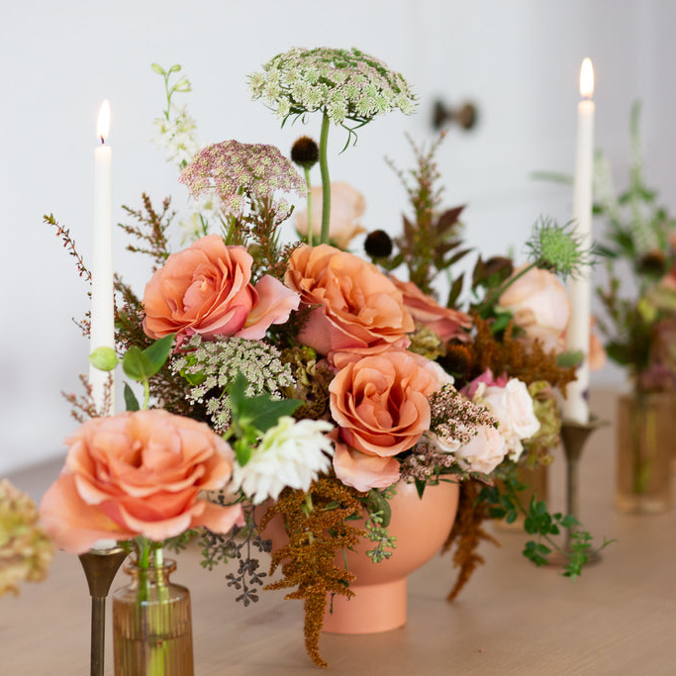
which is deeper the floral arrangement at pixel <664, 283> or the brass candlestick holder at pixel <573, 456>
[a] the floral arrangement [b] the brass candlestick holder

a

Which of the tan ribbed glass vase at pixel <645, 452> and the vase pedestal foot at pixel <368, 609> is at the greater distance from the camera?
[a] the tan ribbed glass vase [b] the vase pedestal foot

a

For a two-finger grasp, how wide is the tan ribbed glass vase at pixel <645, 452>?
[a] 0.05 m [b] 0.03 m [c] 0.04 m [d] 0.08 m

a

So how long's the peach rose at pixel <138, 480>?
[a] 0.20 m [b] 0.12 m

b

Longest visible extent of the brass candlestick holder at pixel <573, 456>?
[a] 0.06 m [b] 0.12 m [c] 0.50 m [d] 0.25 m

b

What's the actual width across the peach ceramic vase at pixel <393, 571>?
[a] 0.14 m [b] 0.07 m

a

